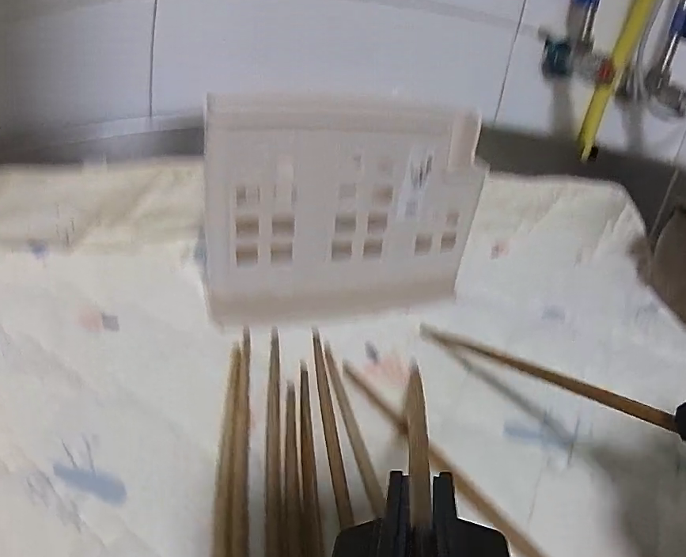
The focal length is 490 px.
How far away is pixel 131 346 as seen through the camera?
297 millimetres

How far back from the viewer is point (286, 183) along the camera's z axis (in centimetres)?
28.1

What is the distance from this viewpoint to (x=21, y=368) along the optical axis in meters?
0.265

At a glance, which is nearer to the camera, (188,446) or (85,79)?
(188,446)

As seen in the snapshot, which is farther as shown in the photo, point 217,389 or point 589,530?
point 217,389

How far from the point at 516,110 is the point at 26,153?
45.7 cm

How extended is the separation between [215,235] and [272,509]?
0.537 feet

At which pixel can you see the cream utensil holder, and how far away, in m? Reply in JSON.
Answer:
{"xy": [337, 223], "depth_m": 0.305}

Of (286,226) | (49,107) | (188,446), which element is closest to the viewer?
(188,446)

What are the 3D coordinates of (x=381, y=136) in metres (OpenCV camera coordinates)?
(0.021, -0.084, 0.280)

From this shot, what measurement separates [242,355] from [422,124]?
0.584 ft

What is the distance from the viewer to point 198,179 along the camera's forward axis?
0.369 m

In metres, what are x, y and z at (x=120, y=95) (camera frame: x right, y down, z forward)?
(-0.186, -0.156, 0.355)

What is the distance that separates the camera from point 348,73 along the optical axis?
0.406 meters

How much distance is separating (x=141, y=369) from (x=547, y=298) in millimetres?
328

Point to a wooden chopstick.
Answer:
(417, 422)

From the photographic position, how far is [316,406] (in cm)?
26.8

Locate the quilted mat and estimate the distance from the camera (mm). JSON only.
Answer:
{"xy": [46, 406], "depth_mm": 244}

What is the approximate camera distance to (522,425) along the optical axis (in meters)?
0.266

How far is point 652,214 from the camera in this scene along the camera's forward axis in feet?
1.874
